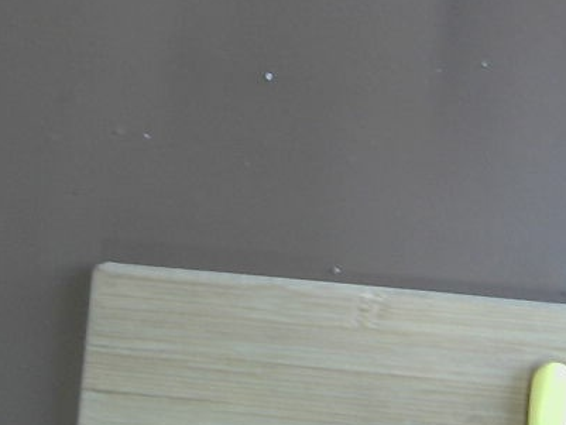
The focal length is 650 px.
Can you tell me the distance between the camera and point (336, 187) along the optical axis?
13.61 inches

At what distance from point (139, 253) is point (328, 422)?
0.133 meters

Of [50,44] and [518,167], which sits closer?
[518,167]

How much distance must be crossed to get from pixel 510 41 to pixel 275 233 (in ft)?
0.527

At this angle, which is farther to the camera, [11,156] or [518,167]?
[11,156]

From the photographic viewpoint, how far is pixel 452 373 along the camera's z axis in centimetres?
32.8

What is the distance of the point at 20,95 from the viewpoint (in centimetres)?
36.1

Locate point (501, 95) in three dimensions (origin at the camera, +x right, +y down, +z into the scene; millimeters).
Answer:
(115, -62, 334)

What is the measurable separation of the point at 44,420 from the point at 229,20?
0.235 m

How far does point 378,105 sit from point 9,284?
8.64 inches

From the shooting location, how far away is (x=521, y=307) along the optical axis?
12.73 inches

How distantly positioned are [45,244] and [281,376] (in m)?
0.144

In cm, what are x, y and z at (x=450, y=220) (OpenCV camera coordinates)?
(8.9, 0.5, 34.0)

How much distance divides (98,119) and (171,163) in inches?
1.79

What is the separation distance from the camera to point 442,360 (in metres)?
0.328

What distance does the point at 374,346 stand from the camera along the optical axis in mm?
332

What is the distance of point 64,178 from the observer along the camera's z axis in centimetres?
36.1

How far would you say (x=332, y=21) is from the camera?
341mm

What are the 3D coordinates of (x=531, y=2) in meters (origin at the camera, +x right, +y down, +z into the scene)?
(0.131, -0.111, 0.329)

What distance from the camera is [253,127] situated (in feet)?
1.144
